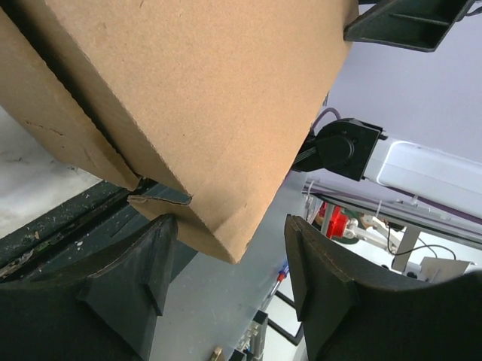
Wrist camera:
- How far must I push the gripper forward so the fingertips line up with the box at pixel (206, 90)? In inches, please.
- 1 in
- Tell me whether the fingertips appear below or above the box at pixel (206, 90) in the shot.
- below
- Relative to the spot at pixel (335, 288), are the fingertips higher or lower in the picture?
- higher
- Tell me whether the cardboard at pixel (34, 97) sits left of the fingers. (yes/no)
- yes
